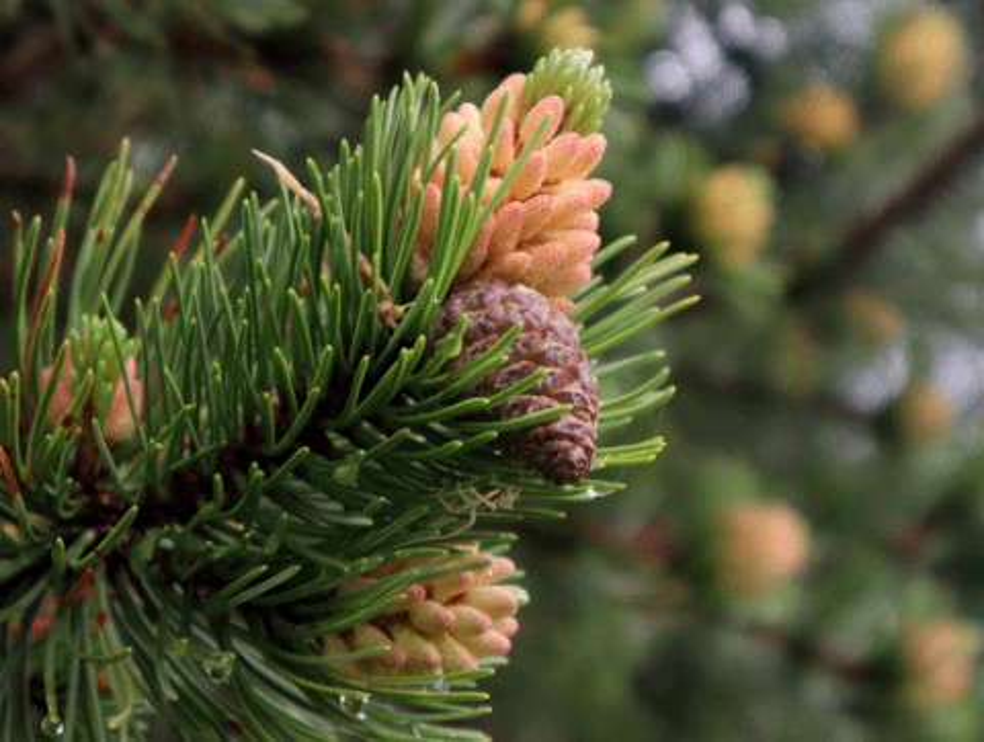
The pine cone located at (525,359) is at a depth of three hundred twenty-three millimetres.
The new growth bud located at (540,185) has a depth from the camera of three hundred thirty-five millimetres.
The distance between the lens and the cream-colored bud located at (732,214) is six hundred fourteen millimetres.
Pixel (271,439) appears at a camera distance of three hundred thirty-eight millimetres.
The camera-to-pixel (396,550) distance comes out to three hundred forty-four millimetres.
